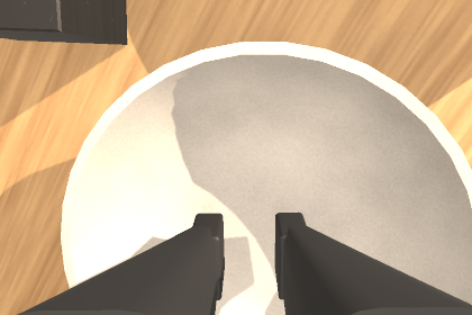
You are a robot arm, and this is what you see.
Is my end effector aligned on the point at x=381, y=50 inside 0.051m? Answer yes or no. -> no
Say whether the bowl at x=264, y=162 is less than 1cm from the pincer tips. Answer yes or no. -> no
